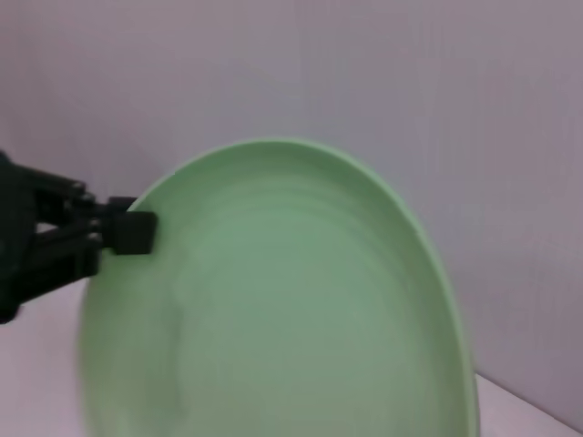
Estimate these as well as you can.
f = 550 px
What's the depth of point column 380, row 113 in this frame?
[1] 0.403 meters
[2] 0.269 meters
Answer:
[1] 0.403 meters
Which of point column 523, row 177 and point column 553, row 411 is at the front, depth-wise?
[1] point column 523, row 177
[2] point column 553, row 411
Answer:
[1] point column 523, row 177
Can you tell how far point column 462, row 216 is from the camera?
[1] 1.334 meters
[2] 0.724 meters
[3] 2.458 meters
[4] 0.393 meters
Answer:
[4] 0.393 meters
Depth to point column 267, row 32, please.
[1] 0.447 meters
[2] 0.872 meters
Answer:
[1] 0.447 meters
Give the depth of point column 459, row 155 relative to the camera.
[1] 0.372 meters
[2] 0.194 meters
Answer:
[1] 0.372 meters
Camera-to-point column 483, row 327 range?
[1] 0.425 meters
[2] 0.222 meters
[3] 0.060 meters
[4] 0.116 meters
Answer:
[1] 0.425 meters
